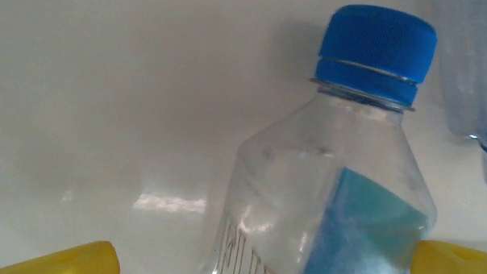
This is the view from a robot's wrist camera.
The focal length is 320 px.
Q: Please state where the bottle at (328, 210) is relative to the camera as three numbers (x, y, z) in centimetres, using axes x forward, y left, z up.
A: (8.2, -1.8, -1.8)
